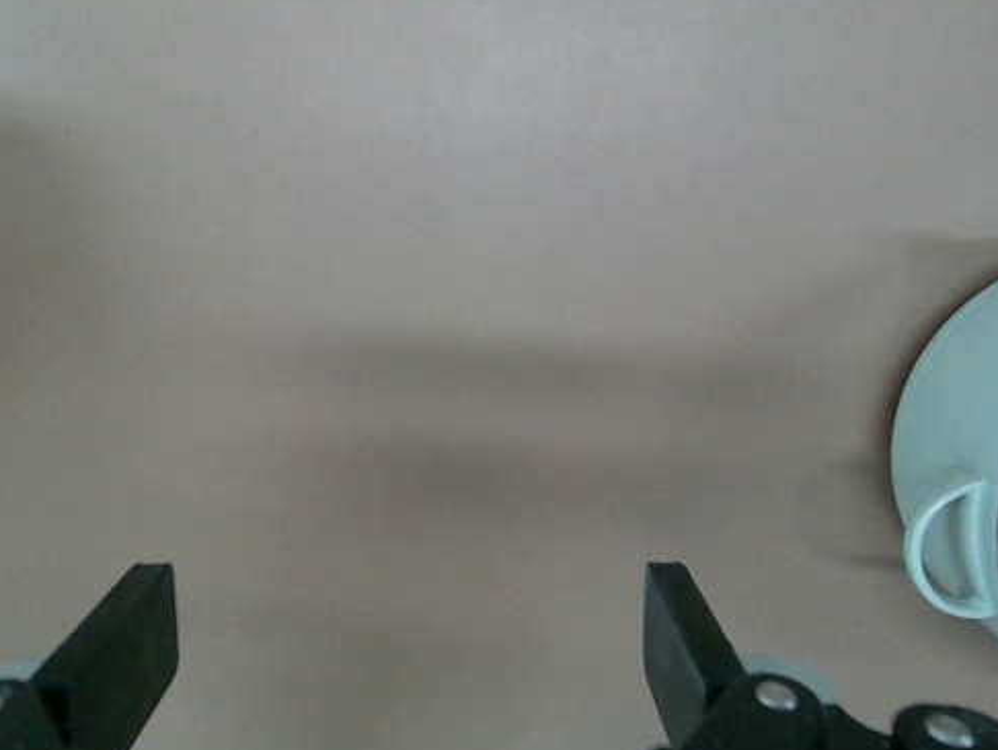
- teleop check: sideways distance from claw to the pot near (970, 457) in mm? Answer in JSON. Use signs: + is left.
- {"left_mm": -273}
